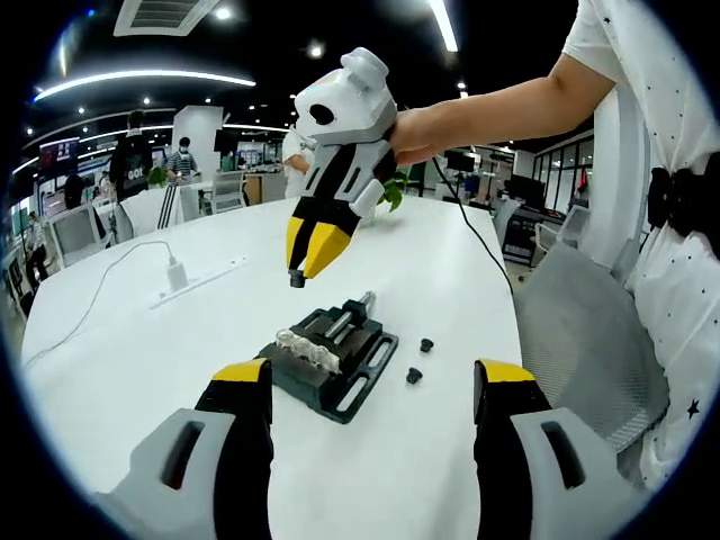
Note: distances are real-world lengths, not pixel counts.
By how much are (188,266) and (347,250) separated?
1.393ft

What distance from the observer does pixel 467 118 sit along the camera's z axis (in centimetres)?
19.6

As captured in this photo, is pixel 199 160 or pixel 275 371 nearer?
pixel 275 371

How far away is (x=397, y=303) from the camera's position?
419 millimetres

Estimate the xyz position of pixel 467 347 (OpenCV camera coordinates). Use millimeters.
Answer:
(145, 123, 313)

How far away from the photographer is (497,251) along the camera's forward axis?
74.4cm

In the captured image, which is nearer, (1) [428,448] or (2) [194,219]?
(1) [428,448]

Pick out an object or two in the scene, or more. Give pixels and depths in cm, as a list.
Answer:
- loose stoppers (414, 376): 24.8 cm
- vise (332, 360): 22.1 cm
- rubber stopper (296, 279): 19.8 cm

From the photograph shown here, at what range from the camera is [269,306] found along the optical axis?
0.365 metres

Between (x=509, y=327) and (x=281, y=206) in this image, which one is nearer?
(x=509, y=327)

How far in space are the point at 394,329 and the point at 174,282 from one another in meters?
0.415

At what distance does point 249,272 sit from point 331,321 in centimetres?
26.4

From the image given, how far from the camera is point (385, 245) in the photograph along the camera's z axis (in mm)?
711

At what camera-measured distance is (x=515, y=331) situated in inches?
13.69

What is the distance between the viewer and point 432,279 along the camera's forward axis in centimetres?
52.0

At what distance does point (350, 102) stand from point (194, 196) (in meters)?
1.186

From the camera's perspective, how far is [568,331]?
245 millimetres

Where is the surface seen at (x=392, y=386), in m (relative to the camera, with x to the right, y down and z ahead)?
(0.027, 0.141, 0.245)
